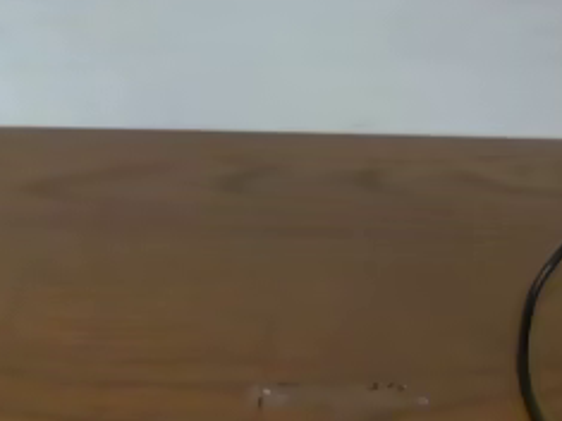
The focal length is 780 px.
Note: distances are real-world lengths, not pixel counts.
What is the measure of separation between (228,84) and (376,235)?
0.614 ft

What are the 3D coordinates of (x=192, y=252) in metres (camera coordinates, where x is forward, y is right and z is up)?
(0.461, -0.054, -0.025)

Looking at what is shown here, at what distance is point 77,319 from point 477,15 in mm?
373

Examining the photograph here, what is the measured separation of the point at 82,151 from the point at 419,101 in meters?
0.262

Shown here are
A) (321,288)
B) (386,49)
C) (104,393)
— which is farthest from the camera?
(386,49)

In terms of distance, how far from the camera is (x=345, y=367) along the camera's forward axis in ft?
1.242

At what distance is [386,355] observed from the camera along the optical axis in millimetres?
389

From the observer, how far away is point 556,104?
0.626 m

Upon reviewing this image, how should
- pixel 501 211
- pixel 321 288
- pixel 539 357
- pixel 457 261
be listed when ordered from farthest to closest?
pixel 501 211, pixel 457 261, pixel 321 288, pixel 539 357

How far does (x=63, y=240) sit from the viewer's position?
46.2 centimetres

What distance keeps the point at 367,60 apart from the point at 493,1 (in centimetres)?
9.8

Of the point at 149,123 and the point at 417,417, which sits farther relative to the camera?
the point at 149,123

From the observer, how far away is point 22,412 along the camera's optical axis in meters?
0.332

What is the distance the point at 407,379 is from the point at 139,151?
0.960 feet

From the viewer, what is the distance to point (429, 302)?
1.416 ft

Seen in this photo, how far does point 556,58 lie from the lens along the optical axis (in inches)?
24.01

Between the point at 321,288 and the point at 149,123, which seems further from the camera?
the point at 149,123

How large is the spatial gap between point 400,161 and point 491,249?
12.8 cm

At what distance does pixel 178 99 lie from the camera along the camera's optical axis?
60.6cm

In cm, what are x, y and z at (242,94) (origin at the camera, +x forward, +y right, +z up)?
(60.7, -3.1, 8.9)

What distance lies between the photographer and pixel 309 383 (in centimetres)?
36.6

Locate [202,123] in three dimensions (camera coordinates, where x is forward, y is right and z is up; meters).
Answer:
(0.617, -0.064, 0.069)

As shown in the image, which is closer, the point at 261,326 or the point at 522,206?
the point at 261,326
